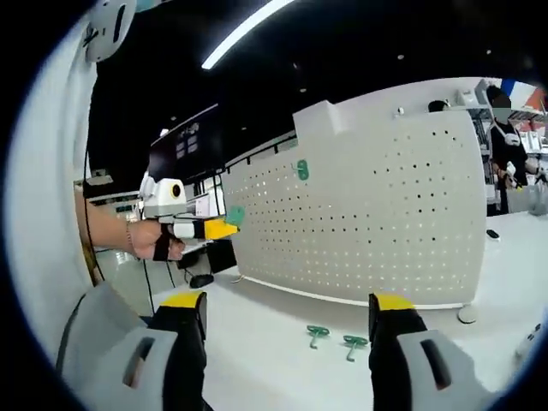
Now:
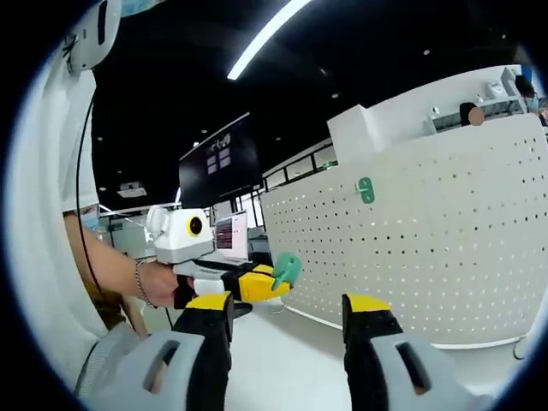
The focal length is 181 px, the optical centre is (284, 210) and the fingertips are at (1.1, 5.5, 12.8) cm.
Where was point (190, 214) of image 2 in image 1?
[172, 182]
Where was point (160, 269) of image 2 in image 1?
[147, 223]
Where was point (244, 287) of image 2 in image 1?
[207, 227]
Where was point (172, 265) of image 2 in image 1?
[158, 218]
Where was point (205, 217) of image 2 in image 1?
[180, 185]
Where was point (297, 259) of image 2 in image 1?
[242, 207]
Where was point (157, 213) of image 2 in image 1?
[149, 181]
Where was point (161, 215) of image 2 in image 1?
[151, 182]
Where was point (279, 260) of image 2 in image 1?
[231, 209]
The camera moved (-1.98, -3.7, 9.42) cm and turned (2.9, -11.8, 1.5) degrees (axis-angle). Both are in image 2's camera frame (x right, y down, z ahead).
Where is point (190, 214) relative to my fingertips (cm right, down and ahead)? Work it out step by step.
Match in image 1: (172, 182)
Lens distortion: too large to triangulate
Depth ≈ 20.3 cm
Right of the camera ≈ -11.6 cm
Down from the camera ≈ 0.5 cm
Offset = (right, down, depth) − fingertips = (-11.6, 0.5, 20.3) − (1.1, 5.5, 12.8) = (-12.7, -5.0, 7.5) cm
Between the fingers? no
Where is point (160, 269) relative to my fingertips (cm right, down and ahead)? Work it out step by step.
Match in image 1: (147, 223)
Lens distortion: too large to triangulate
Depth ≈ 18.4 cm
Right of the camera ≈ -15.9 cm
Down from the camera ≈ 7.6 cm
Offset = (right, down, depth) − fingertips = (-15.9, 7.6, 18.4) − (1.1, 5.5, 12.8) = (-17.0, 2.1, 5.6) cm
Between the fingers? no
